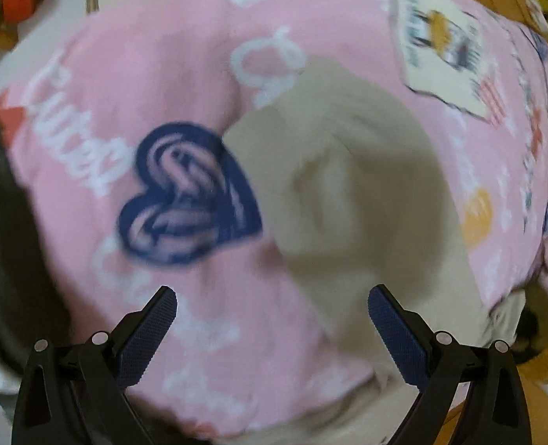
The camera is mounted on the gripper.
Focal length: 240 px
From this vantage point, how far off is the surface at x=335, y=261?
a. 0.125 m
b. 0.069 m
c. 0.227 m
c
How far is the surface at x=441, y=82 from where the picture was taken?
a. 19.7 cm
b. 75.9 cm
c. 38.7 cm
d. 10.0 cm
a
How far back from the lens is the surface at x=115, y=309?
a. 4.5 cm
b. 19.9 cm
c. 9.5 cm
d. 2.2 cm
b
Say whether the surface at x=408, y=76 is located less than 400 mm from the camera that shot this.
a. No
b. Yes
b
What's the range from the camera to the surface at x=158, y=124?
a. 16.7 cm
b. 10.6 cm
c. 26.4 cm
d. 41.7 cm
a
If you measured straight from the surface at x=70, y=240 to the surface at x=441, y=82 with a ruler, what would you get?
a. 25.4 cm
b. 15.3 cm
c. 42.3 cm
c
